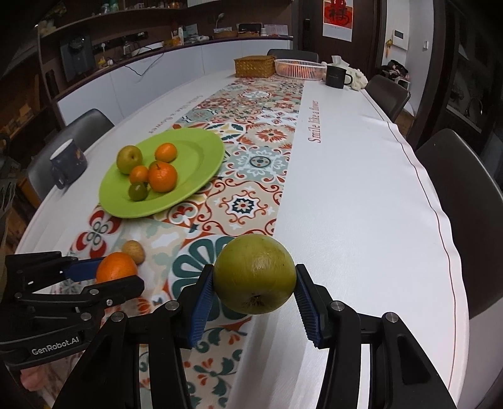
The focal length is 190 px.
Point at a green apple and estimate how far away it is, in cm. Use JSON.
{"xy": [255, 274], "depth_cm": 9.6}
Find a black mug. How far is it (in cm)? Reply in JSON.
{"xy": [336, 76], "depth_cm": 59.1}
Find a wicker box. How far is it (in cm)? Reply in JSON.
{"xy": [255, 66], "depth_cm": 67.0}
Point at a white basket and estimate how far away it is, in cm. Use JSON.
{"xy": [299, 68], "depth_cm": 64.5}
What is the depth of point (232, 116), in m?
0.402
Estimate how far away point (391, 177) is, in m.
0.265
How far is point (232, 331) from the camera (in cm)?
14.5
